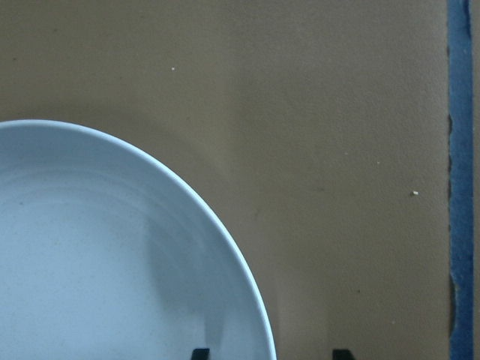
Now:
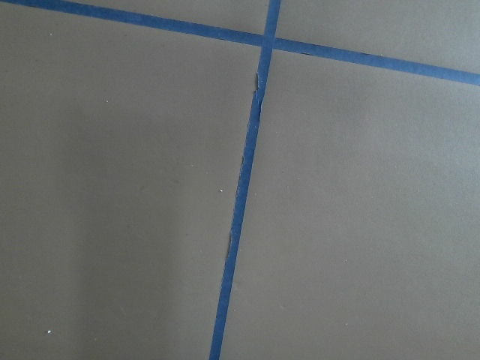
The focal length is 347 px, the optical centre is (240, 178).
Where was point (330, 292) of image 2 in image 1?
out of view
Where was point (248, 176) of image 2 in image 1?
[469, 154]
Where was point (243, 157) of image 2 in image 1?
[450, 116]
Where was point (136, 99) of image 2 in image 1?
[224, 52]
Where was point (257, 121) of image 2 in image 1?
[467, 38]
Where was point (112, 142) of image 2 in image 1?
[193, 137]
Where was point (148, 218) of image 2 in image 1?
[280, 268]
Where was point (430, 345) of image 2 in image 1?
out of view
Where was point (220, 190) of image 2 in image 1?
[414, 193]
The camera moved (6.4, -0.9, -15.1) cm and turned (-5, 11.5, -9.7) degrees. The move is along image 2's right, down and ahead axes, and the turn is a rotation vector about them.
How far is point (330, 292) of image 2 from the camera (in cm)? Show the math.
Same point in image 1: out of view, so can't triangulate
Estimated depth ~ 33.6 cm
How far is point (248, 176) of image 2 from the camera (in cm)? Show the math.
Same point in image 1: (469, 154)
Lens distortion: small
Corrected for the turn = (469, 154) rotated by (5, -11.5, 9.7) degrees = (384, 157)
Parallax in x = 384 - 248 = 136 px
Pixels from centre = 384 - 240 = 144 px
Depth = (focal length * move right - pixels from centre * move ahead) / parallax = (347 * 6.4 - 144 * (-15.1)) / 136 = (2220.8 - (-2174.4)) / 136 = 4395.2 / 136 = 32.3 cm
